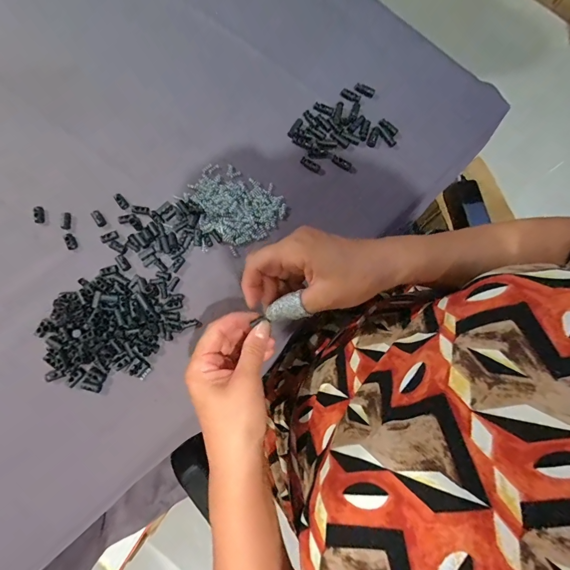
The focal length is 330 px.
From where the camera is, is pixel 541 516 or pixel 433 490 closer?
pixel 541 516

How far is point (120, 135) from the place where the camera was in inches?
16.28

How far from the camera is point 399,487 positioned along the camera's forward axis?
7.55 inches

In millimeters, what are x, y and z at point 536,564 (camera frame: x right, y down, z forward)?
(110, 122, 144)

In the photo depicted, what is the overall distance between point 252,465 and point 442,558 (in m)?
0.14

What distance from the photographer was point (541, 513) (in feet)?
0.51

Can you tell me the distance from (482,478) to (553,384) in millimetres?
64

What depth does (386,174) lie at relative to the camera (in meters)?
0.41

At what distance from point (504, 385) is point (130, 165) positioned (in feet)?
1.42

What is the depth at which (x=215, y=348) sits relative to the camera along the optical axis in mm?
286

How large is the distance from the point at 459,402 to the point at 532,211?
1408 mm

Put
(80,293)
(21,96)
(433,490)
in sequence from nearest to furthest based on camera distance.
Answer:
(433,490)
(80,293)
(21,96)

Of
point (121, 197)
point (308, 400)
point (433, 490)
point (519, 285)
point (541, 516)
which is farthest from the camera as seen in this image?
point (121, 197)

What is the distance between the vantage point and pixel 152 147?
1.350ft

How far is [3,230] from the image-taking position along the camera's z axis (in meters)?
0.38

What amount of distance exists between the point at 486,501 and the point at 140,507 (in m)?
0.70

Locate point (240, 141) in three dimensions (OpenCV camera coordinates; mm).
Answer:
(-57, -183, 419)

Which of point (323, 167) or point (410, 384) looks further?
point (323, 167)

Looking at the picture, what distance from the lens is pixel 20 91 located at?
436 mm

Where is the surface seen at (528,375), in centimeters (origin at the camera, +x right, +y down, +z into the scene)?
(14.0, 5.2, 18.8)

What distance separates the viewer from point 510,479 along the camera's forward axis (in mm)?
171

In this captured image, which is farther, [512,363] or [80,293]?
[80,293]

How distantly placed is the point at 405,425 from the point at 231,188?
30.7cm
